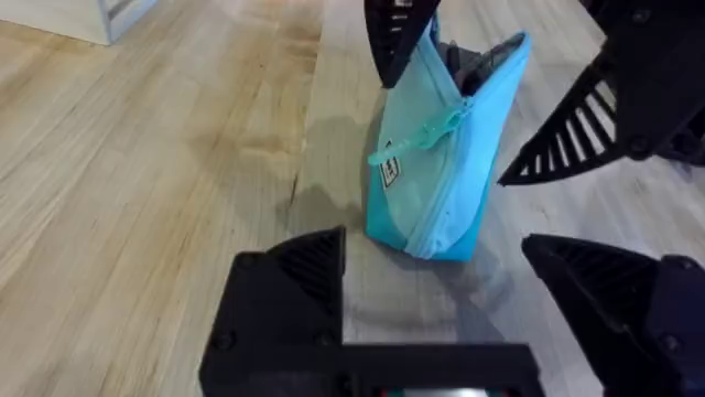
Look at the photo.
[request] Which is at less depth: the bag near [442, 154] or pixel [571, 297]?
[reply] pixel [571, 297]
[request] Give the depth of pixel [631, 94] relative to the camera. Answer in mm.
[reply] 152 mm
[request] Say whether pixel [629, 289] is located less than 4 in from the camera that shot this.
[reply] no
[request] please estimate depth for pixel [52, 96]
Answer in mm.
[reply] 303 mm
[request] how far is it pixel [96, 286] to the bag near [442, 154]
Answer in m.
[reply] 0.21 m
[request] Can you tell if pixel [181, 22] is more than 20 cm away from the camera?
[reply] yes
